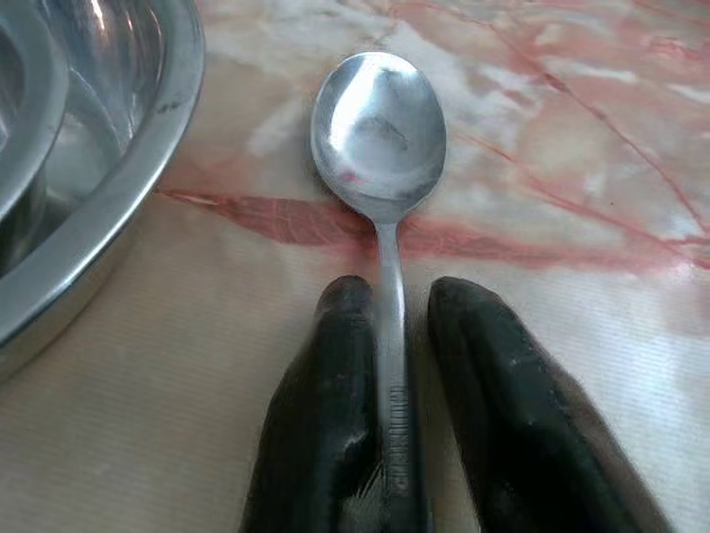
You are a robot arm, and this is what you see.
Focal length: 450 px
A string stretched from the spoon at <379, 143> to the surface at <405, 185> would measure 1.5 centimeters.
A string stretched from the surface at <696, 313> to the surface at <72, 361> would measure 14.5 centimeters.
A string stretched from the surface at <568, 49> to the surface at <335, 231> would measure 13.4 centimeters.
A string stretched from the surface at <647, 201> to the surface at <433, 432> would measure 10.0 centimeters.
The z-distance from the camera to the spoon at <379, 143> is 12.4 centimeters.
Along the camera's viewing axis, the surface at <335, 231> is 11.0 centimeters out.
